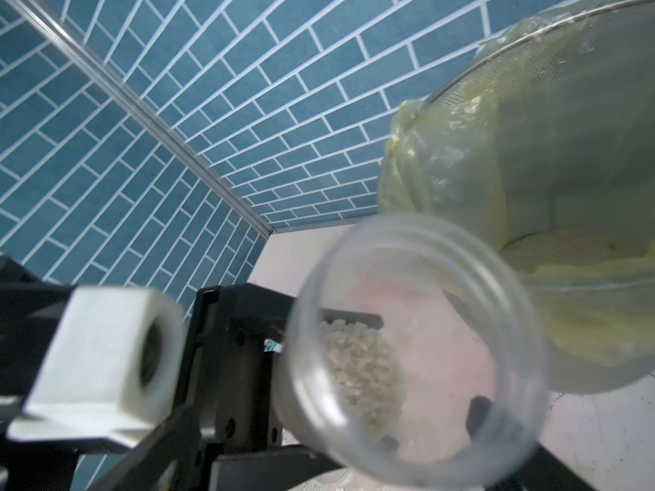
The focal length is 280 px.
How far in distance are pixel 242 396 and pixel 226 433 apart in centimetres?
1.5

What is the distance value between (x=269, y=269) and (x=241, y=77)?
1.500 ft

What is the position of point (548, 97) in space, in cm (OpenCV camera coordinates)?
(23.2, -14.5, 29.5)

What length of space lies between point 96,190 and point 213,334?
0.689m

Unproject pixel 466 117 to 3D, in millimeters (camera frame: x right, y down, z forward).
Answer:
(137, -118, 277)

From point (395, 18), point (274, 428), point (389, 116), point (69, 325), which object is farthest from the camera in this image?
point (389, 116)

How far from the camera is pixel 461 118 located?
10.95 inches

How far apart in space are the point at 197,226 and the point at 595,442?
85.7cm

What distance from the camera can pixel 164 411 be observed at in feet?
0.299

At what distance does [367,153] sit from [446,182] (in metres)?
0.301

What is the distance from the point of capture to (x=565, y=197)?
0.374m

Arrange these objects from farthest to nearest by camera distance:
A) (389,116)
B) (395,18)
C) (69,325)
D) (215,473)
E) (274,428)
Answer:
(389,116), (395,18), (274,428), (215,473), (69,325)

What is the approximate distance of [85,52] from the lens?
598mm

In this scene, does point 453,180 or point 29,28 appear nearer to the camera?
point 453,180

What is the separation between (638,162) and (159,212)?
0.873 m

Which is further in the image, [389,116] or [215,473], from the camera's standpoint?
[389,116]

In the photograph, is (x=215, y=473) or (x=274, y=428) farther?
(x=274, y=428)

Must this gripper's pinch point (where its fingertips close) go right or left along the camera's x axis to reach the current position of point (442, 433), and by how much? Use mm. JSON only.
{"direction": "right", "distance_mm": 38}

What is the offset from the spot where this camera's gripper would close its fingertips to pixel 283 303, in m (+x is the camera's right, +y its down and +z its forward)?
(-0.023, -0.026, 0.047)

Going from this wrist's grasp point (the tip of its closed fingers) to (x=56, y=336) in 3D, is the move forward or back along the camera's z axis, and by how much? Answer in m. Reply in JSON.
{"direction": "back", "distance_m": 0.017}

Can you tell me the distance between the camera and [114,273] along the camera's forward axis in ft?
2.076

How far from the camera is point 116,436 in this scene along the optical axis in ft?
0.294

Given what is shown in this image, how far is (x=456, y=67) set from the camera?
399 millimetres

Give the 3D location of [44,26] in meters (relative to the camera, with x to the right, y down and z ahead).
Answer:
(-0.562, -0.404, 0.559)

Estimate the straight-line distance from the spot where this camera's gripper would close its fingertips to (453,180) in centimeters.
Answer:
26.9

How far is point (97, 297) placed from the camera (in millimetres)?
82

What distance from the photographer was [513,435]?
2.87 inches
